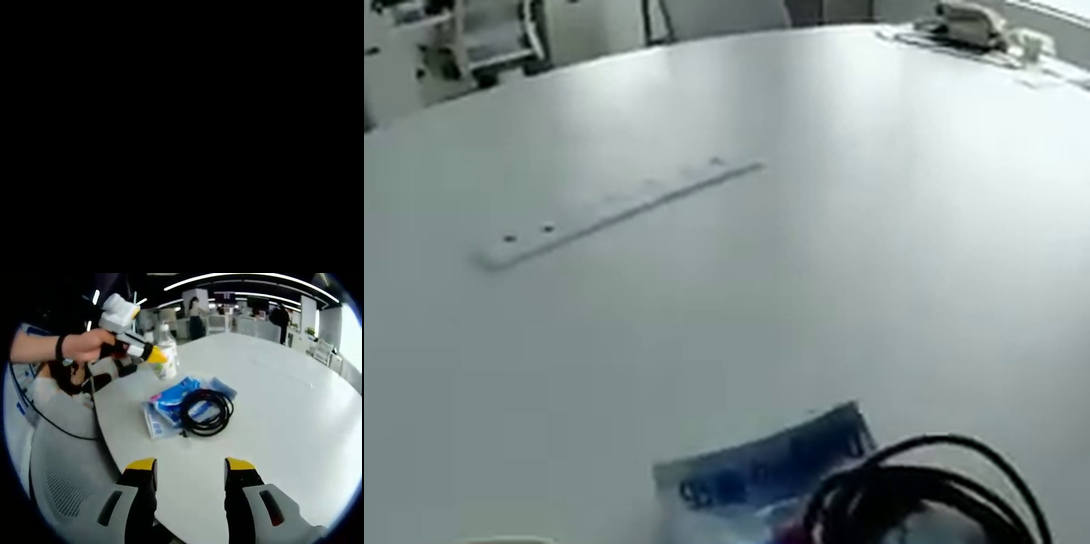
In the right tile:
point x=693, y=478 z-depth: 24 centimetres.
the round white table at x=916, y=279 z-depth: 41 centimetres.
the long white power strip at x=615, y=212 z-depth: 49 centimetres.
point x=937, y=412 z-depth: 30 centimetres.
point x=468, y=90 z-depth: 299 centimetres.
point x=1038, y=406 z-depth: 30 centimetres.
